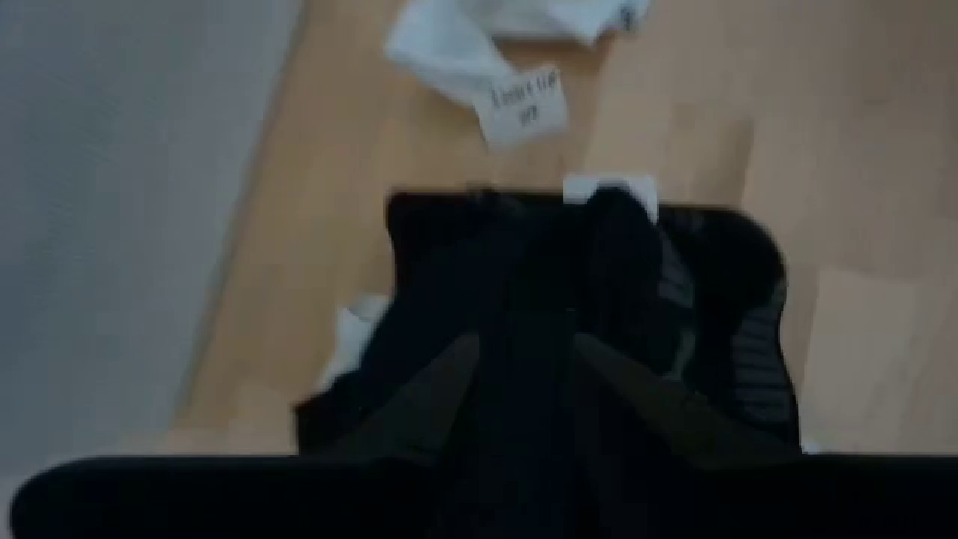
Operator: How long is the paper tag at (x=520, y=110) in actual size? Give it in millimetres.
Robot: approximately 49 mm
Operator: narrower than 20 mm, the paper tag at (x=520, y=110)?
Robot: nope
